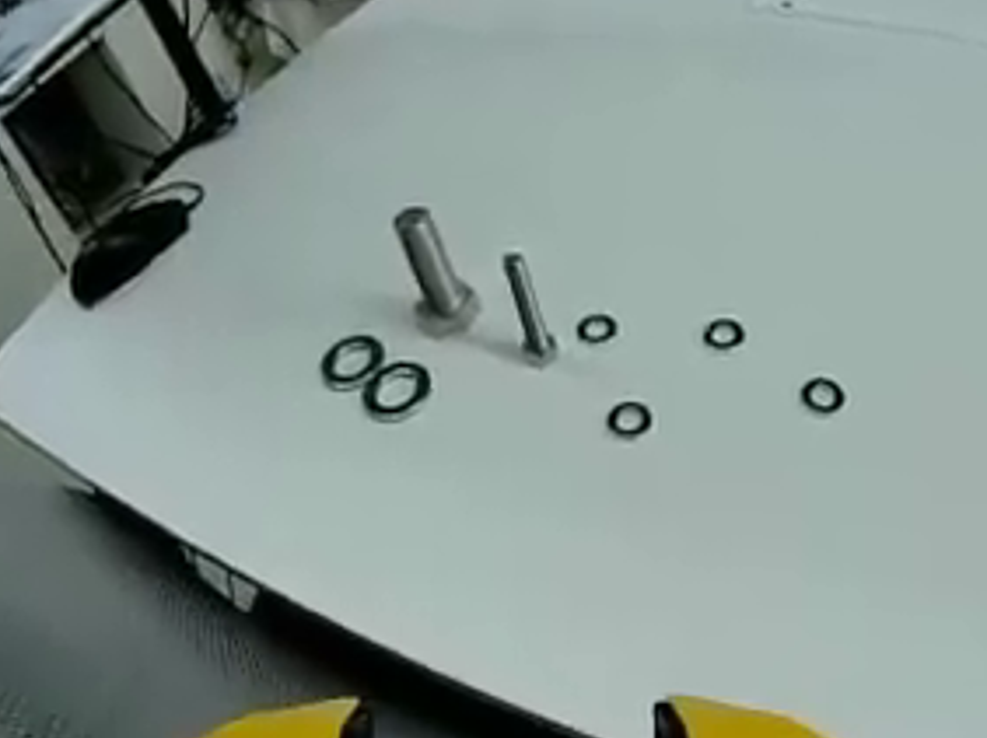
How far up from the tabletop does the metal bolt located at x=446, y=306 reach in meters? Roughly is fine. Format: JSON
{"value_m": 0.07}

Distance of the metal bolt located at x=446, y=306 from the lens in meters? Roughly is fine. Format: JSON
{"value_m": 0.37}

